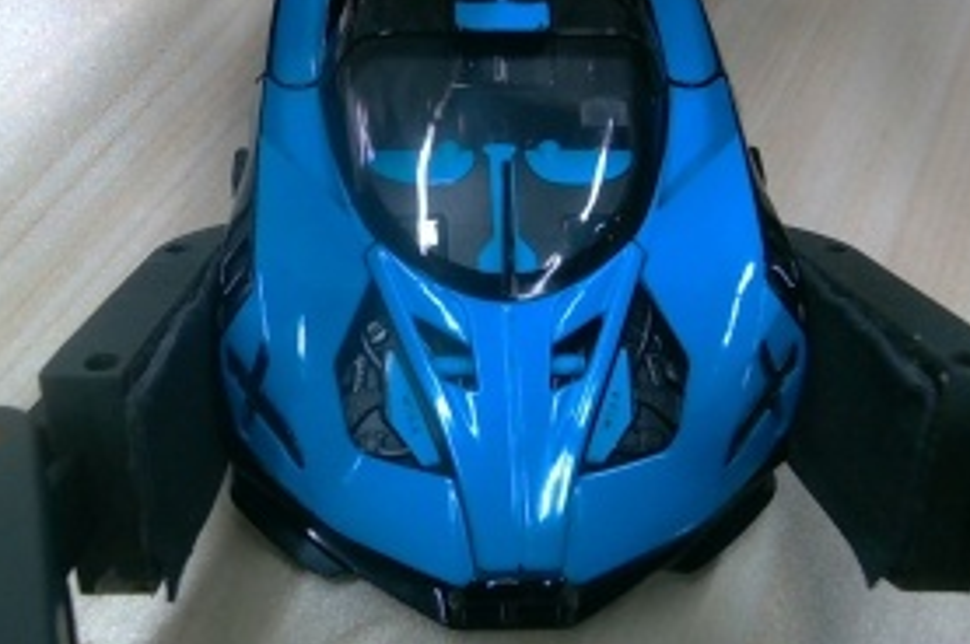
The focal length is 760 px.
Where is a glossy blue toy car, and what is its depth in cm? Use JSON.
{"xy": [513, 341], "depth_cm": 8.5}
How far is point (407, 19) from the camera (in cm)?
9.6
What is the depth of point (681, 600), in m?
0.092
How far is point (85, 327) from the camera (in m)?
0.066
